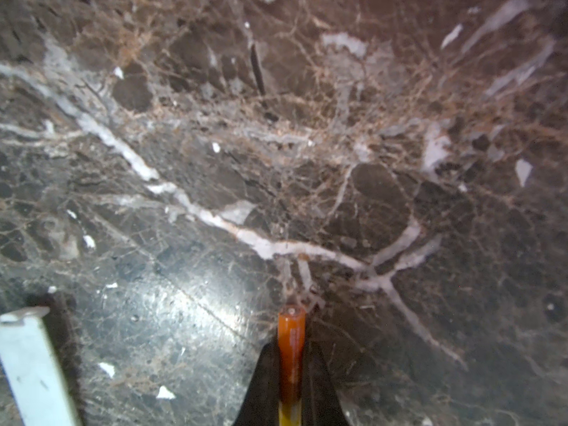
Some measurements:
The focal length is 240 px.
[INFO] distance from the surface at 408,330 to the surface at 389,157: 6.2 centimetres
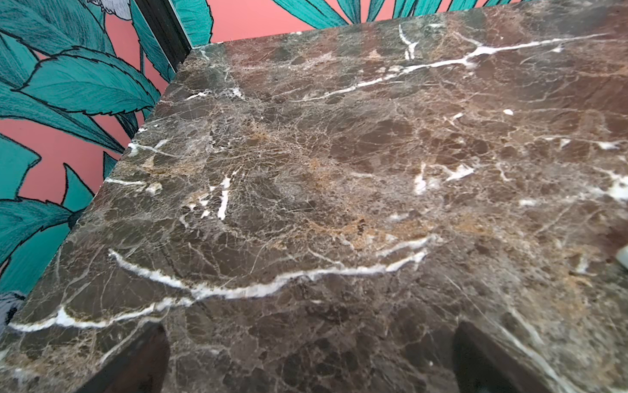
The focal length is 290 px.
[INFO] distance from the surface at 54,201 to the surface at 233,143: 19.1 centimetres
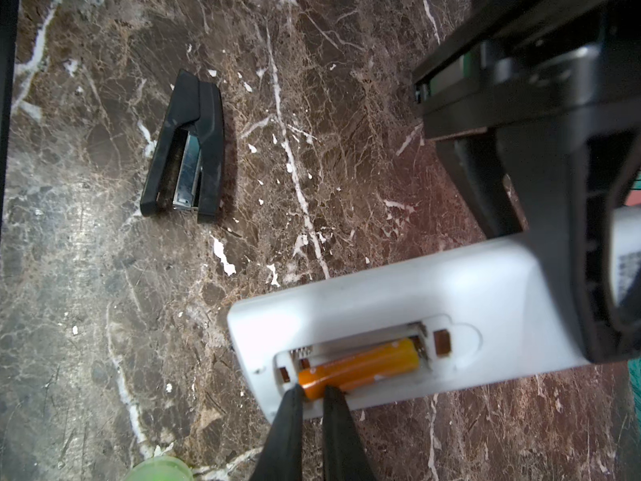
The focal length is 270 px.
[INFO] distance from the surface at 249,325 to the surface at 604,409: 53.7 centimetres
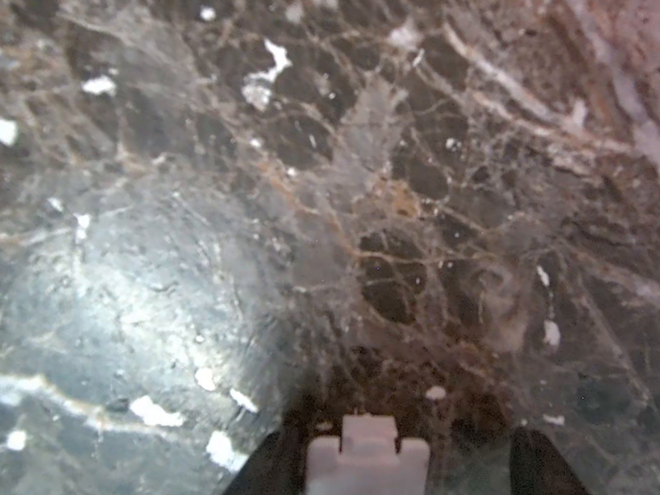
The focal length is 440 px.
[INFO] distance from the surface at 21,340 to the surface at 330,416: 6.4 centimetres
